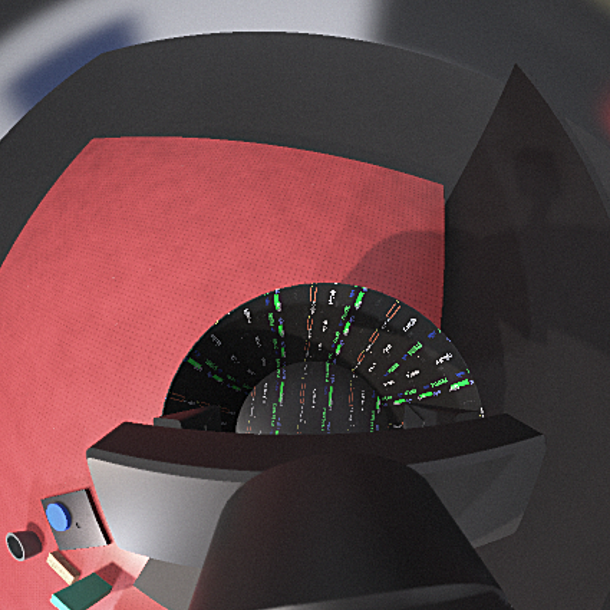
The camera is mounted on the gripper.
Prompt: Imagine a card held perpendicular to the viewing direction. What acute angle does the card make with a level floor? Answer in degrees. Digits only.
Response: 23

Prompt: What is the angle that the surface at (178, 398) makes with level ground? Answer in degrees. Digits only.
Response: 90

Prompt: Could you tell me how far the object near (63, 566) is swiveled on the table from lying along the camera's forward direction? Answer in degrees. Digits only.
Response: 65

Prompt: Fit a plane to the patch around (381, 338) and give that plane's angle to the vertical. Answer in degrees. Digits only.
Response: 2

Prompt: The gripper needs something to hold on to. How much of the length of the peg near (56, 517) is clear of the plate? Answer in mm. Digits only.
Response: 12

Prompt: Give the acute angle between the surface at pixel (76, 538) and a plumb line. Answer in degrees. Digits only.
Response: 90

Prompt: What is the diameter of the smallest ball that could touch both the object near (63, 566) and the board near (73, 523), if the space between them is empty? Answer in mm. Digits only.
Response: 17

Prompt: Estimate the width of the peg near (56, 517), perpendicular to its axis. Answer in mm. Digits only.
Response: 49

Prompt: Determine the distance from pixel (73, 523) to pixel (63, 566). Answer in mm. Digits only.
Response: 102

